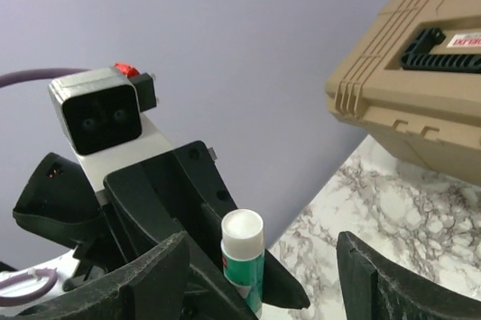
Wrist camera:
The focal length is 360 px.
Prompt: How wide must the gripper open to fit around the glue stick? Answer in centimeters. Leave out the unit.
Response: 1.8

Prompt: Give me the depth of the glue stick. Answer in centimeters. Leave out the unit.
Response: 15.1

